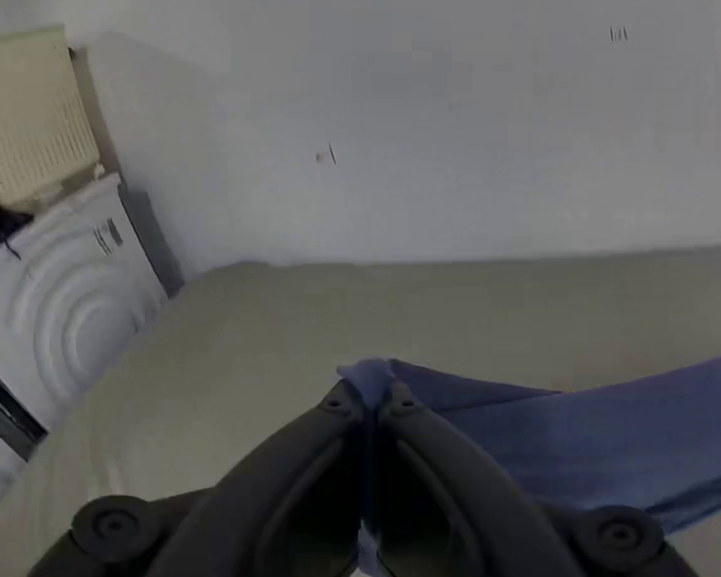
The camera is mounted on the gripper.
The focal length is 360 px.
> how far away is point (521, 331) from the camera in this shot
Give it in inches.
21.8 in
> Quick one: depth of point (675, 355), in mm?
406 mm
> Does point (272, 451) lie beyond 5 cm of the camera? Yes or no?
yes
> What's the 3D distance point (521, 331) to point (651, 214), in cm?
44.6 cm
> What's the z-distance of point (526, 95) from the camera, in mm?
558 mm
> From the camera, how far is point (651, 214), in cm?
61.3 cm
